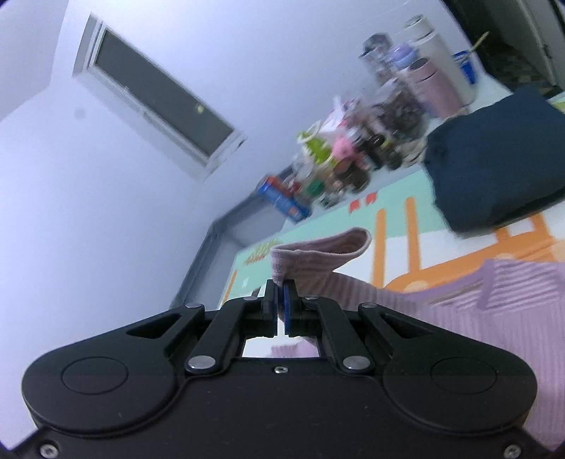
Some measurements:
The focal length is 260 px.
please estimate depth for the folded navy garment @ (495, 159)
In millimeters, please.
291 millimetres

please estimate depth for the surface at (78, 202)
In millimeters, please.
1400 millimetres

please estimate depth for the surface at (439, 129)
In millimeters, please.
412 millimetres

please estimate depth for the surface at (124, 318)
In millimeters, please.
1430 millimetres

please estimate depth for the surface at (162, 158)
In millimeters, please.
1861 millimetres

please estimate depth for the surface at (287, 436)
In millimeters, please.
36 millimetres

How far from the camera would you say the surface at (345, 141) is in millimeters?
654 millimetres

